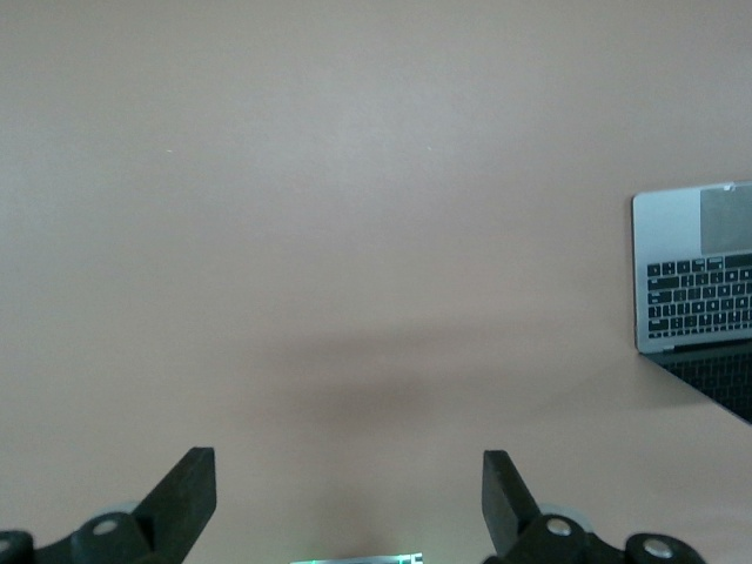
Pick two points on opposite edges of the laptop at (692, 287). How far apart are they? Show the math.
Physical size ~ 24.7 cm
Edge pixels: (692, 187), (692, 384)
Size in the image = 384 - 187 = 197 px
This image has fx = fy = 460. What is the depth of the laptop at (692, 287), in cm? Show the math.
Distance from the camera = focal length * physical size / size in the image = 460 * 24.7 / 197 = 57.7 cm
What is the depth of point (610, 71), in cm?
55.4
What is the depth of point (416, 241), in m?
0.59
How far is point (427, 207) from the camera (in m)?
0.58
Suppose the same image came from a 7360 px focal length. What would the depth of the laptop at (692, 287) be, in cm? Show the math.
Distance from the camera = focal length * physical size / size in the image = 7360 * 24.7 / 197 = 922.8 cm
